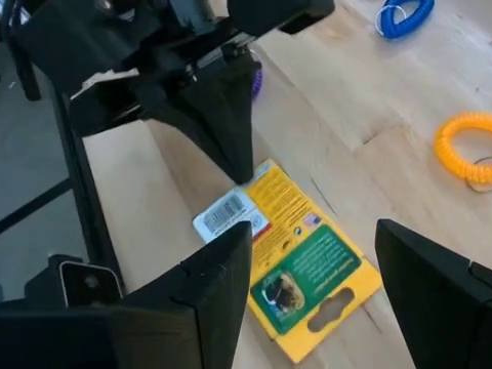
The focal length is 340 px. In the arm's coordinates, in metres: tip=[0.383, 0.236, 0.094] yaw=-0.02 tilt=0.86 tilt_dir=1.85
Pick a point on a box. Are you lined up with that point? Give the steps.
Box: at (315, 278)
Where the gripper would land, going straight down: (360, 285)
Offset right in the picture ≈ -0.026 m
Offset up in the picture ≈ 0.004 m
Picture right, in the arm's axes = (cos(yaw), sin(yaw)) = (cos(-0.02), sin(-0.02)) = (1.000, -0.020)
Picture up, in the arm's axes = (-sin(yaw), cos(yaw)) = (0.020, 1.000)
Move = offset right * picture right + offset up * picture up = -0.026 * (1.000, -0.020) + 0.004 * (0.020, 1.000) = (-0.026, 0.005) m
New position = tip + move = (0.383, 0.236) + (-0.026, 0.005) = (0.357, 0.241) m
Length of the move = sqrt((-0.026)^2 + 0.005^2) = 0.026 m
Lined up (within 0.02 m)? 0.026 >= 0.02, so no
